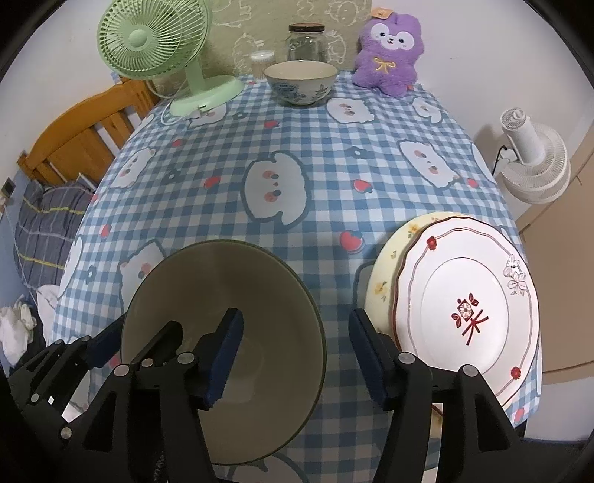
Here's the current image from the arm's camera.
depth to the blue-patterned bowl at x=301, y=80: 0.26 metres.
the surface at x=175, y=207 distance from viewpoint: 0.25 metres.
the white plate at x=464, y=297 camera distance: 0.16 metres.
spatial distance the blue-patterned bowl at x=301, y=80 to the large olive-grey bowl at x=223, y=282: 0.30 metres.
